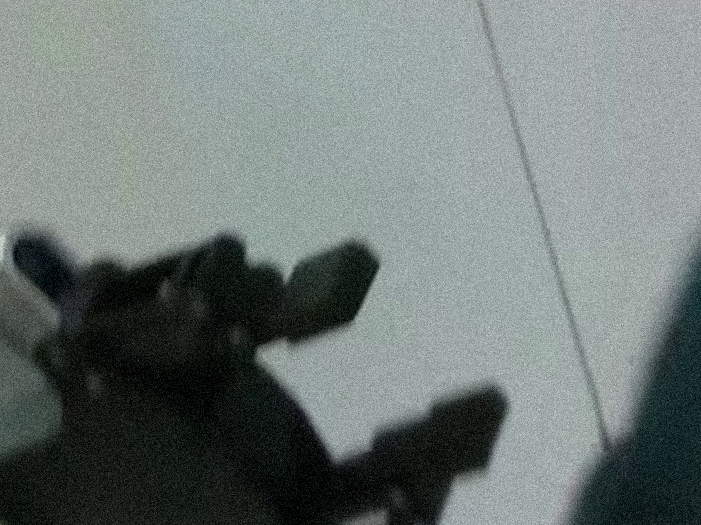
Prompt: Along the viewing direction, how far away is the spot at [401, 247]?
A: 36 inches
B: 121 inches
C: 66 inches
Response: A

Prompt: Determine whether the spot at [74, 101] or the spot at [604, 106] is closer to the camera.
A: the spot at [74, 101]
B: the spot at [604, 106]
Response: B

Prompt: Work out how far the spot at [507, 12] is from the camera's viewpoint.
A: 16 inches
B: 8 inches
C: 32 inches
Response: C

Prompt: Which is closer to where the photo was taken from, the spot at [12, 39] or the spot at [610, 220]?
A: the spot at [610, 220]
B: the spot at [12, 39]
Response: A

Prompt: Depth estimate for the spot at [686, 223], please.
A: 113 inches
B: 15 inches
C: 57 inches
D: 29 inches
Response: D

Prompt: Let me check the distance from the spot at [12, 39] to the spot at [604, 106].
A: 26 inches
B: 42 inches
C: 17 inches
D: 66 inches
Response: A

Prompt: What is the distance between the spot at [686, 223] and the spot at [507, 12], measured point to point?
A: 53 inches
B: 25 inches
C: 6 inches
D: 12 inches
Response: C

